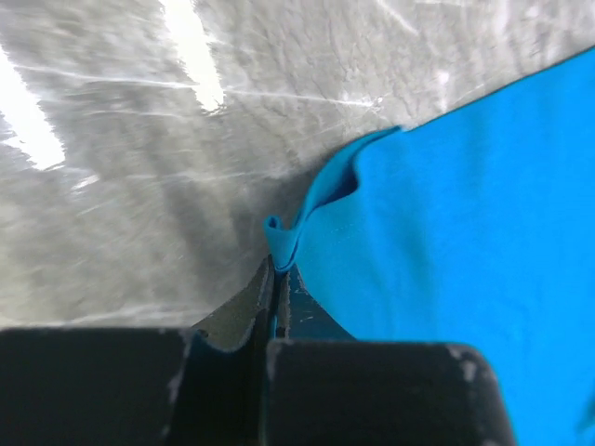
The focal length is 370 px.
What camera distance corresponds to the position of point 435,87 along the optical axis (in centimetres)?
18.9

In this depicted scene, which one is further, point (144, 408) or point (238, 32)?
point (238, 32)

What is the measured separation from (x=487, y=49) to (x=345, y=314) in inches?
6.45

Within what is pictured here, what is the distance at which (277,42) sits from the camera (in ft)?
0.51

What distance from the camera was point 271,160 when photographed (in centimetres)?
17.0

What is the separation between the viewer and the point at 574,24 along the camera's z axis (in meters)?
0.21

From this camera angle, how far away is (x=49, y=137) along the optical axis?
13.6 centimetres

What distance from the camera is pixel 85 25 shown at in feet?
0.42

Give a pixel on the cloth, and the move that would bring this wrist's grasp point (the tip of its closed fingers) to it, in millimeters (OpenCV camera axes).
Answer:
[446,242], offset (98, -8, 72)

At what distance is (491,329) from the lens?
10.37 inches

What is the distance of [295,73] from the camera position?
0.528ft

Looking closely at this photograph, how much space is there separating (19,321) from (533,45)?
0.965ft

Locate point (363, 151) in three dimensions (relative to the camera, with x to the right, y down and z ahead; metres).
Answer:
(0.033, -0.037, 0.182)

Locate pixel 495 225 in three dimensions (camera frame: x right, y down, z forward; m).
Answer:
(0.128, 0.000, 0.232)

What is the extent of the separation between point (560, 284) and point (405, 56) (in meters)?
0.22

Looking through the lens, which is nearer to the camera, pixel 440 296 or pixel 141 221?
pixel 141 221

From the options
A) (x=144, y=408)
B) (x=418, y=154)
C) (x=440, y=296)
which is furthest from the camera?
(x=440, y=296)
